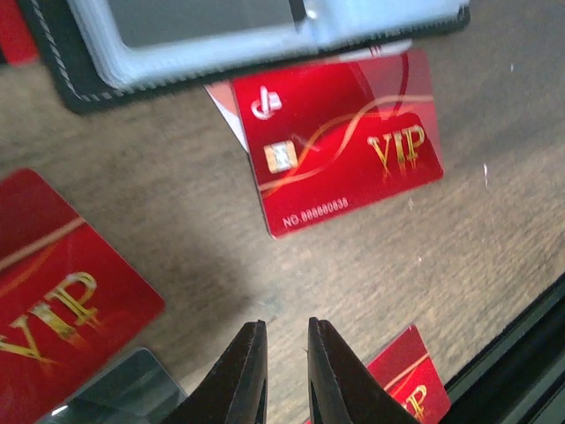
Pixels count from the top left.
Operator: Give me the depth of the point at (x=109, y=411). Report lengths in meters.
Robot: 0.099
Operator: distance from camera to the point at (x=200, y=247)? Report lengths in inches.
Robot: 4.3
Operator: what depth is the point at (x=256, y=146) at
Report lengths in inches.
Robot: 4.4
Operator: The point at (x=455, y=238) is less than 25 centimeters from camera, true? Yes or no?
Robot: Yes.
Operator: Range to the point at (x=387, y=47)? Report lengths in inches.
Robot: 5.2
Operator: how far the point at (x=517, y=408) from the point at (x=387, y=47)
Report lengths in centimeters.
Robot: 19.8
